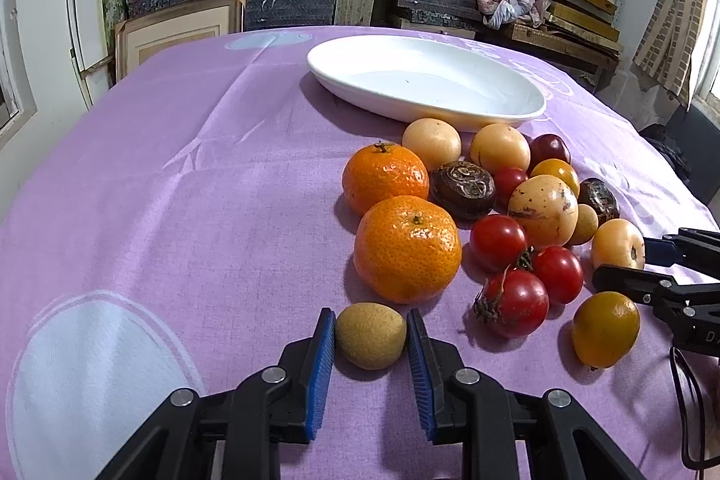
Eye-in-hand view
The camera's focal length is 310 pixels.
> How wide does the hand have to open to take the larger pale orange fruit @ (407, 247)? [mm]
Approximately 44mm
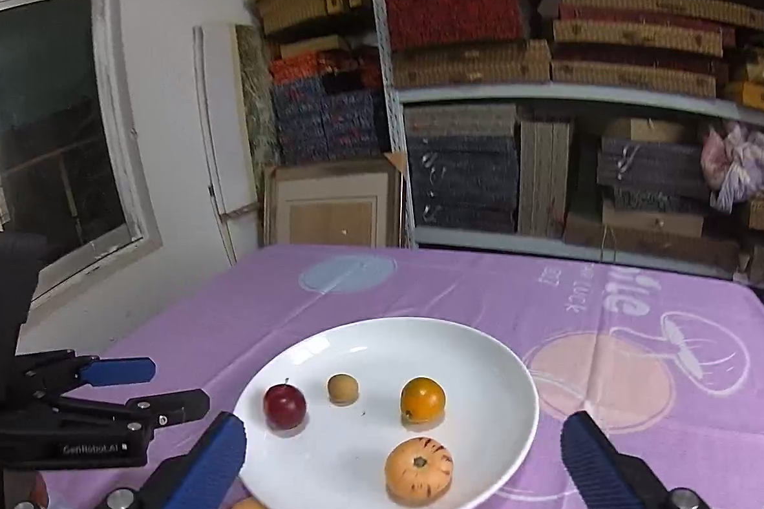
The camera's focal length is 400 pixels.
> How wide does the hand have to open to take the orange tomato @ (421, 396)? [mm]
Approximately 37mm
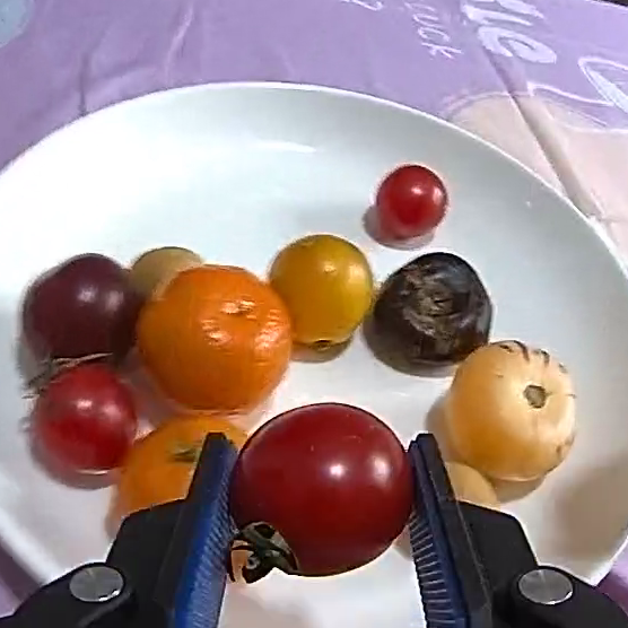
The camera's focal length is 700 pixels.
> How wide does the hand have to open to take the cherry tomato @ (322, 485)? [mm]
Approximately 29mm
